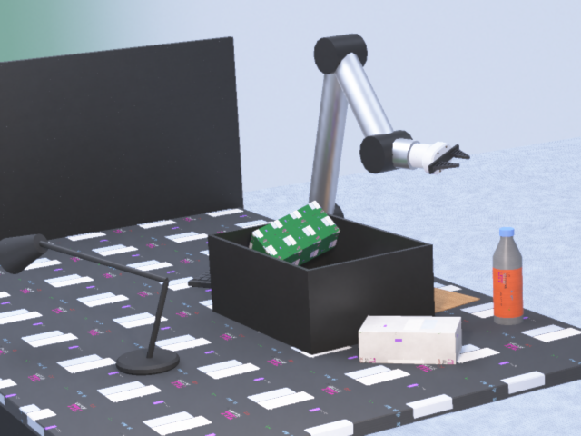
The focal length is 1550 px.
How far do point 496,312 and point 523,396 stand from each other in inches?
71.80

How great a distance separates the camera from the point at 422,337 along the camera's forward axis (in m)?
2.911

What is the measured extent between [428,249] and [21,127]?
133.6 cm

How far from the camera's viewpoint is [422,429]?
15.319ft

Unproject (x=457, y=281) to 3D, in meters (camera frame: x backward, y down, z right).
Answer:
(-6.266, 0.256, 0.678)

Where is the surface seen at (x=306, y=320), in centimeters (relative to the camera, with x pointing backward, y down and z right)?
(-300.6, 19.8, 3.1)

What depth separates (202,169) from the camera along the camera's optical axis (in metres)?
4.266

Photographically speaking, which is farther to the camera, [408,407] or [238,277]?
[238,277]

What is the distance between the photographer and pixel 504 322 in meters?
3.137

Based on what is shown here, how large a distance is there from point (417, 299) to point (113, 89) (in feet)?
4.302

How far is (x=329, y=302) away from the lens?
301.1cm

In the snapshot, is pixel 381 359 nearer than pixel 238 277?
Yes

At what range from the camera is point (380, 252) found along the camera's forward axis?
3276 mm

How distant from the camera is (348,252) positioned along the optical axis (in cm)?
338.6

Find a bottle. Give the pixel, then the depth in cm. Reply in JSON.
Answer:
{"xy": [507, 280], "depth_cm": 311.5}

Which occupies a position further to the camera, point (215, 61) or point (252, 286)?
point (215, 61)

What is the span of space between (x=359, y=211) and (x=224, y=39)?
3.442 metres

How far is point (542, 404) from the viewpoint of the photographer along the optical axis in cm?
482.2
